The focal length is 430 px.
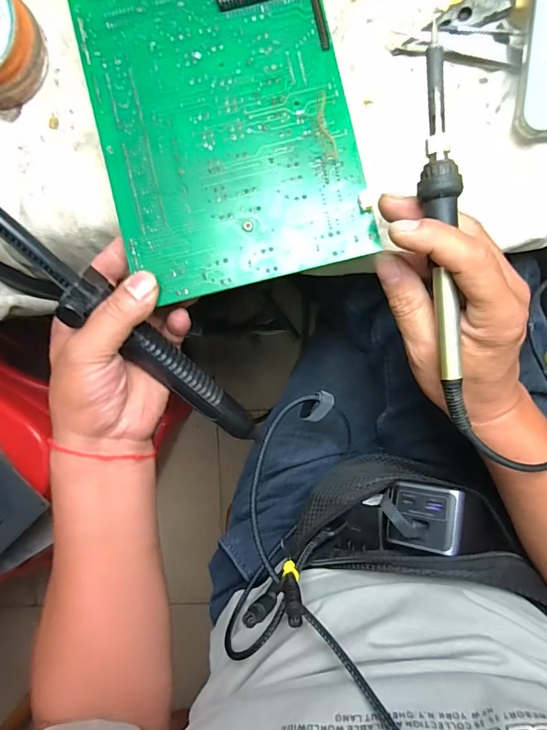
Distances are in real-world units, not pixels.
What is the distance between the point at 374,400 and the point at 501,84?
269 mm

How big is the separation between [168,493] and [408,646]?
837 mm

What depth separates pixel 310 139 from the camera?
28.7 cm

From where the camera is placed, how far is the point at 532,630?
270 millimetres

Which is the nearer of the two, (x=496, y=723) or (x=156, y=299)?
(x=496, y=723)

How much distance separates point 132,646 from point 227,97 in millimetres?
376

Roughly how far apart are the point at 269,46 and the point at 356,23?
5.9 cm

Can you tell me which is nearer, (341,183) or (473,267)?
(473,267)

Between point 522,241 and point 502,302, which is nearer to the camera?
point 502,302

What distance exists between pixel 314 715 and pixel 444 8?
43.2 cm

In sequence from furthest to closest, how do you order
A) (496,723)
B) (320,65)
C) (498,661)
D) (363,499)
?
(363,499) → (320,65) → (498,661) → (496,723)

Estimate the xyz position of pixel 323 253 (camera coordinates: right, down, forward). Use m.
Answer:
(0.033, -0.069, 0.281)

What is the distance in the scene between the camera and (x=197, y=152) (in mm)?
294

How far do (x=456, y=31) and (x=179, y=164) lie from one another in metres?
0.196

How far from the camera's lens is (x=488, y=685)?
0.219 m

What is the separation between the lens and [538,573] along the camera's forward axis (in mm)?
310

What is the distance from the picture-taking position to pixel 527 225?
0.307m

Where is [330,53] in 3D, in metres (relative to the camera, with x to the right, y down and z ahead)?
(0.038, -0.196, 0.292)

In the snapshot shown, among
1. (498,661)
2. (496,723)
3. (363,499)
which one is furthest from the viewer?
(363,499)

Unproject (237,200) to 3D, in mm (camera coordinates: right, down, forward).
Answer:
(-22, -103, 287)

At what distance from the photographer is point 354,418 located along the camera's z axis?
17.57 inches

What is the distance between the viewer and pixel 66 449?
0.283 metres

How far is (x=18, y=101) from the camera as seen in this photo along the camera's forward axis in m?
0.331
